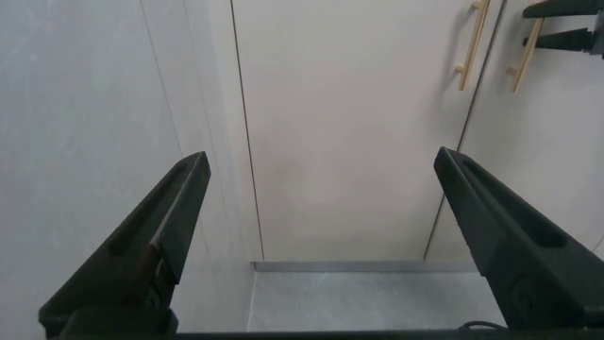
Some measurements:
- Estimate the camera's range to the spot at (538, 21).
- approximately 441 millimeters
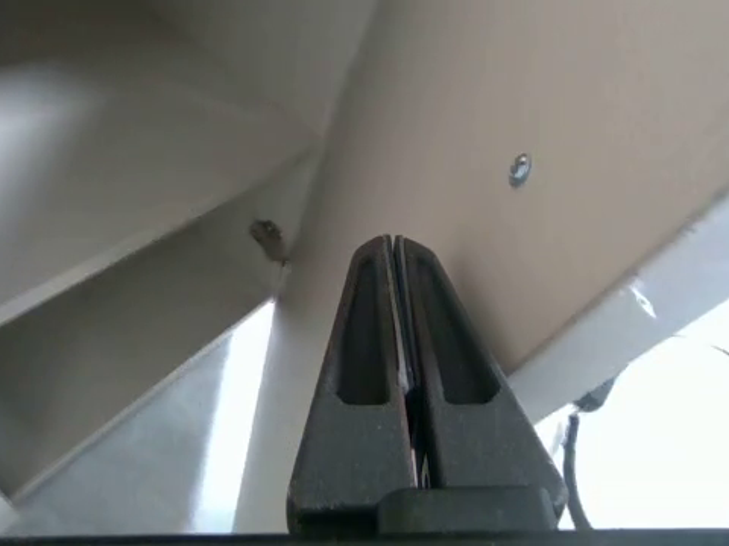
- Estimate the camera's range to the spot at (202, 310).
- approximately 627 millimeters
